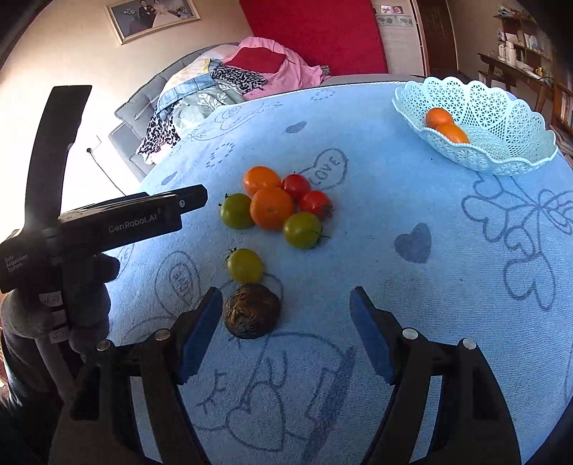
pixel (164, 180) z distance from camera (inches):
14
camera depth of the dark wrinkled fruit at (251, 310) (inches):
5
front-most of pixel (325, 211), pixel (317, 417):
pixel (317, 417)
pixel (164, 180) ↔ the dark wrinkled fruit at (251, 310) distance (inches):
13
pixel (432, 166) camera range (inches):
7
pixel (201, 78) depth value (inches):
39
